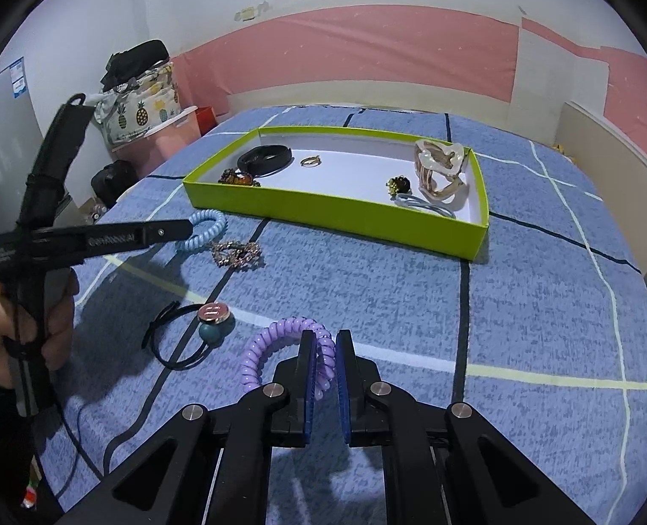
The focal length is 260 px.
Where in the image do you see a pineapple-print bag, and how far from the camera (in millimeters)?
(138, 111), 918 millimeters

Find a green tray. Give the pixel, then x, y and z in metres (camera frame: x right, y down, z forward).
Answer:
(325, 209), at (0.002, -0.039, 0.190)

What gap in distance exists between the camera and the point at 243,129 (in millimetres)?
424

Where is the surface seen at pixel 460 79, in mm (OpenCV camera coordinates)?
(676, -921, 932)

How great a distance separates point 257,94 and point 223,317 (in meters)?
1.721

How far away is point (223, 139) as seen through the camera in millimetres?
400

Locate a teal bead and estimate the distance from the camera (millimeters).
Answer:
(210, 328), 140 millimeters

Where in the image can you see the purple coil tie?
(266, 341)

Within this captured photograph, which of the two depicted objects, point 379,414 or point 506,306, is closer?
point 379,414

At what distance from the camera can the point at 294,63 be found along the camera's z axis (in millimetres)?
1183

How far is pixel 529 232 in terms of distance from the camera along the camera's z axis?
0.188 m

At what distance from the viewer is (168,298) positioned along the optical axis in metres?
0.170

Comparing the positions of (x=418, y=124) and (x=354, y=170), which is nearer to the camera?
(x=354, y=170)

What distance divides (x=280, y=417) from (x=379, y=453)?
2.52 inches

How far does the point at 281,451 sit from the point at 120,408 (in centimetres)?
11.1

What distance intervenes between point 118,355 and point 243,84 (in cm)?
178.3

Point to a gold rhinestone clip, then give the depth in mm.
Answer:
(236,254), 193 mm

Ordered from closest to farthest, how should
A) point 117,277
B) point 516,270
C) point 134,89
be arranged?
point 516,270
point 117,277
point 134,89

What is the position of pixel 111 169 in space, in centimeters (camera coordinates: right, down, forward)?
(-121.8, -55.7, 107.0)

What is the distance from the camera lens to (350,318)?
0.150 meters

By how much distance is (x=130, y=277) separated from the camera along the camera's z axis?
7.48 inches

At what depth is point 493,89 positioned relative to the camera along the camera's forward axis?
879mm
